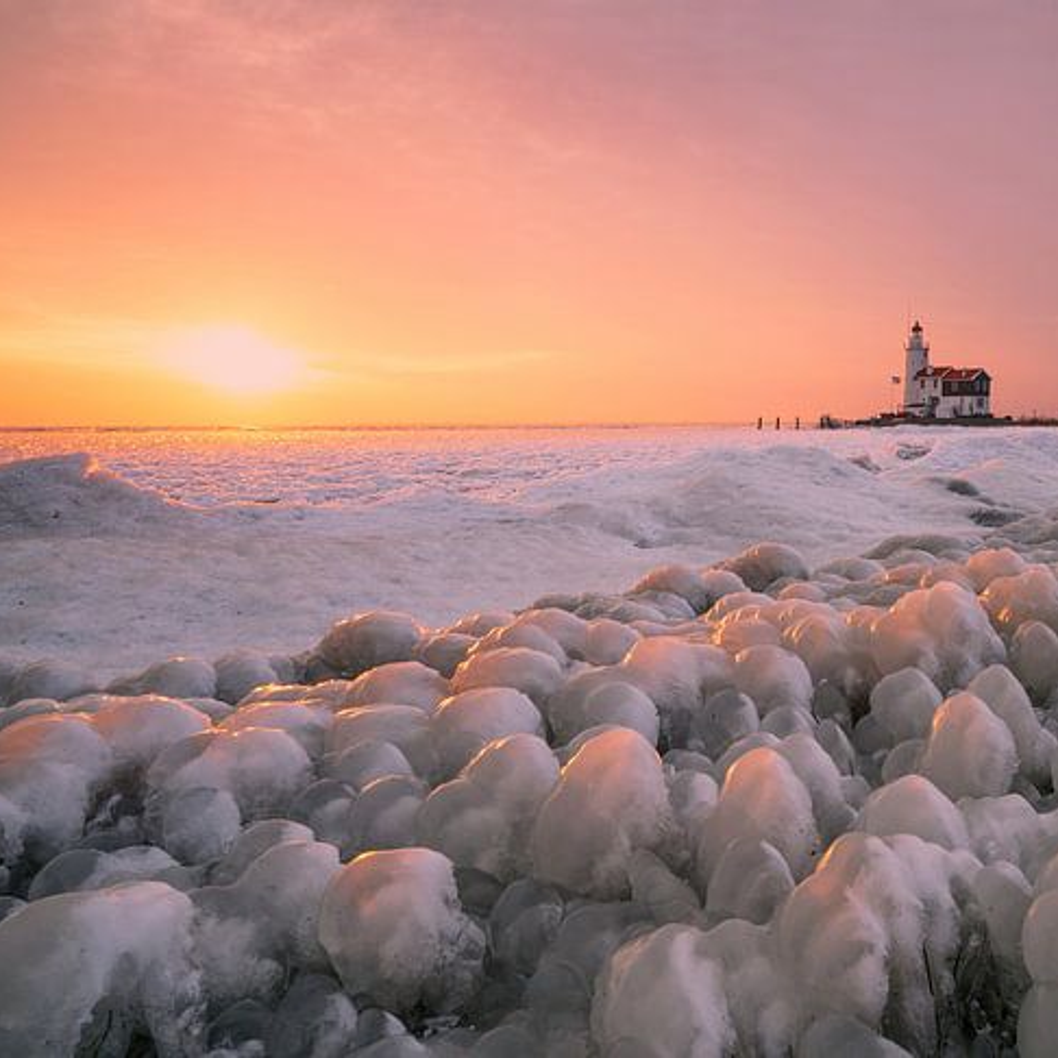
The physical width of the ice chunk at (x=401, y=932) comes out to 0.9 ft.
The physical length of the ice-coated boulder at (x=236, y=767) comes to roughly 1.3 ft.
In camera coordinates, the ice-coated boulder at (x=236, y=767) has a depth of 9.0 ft.
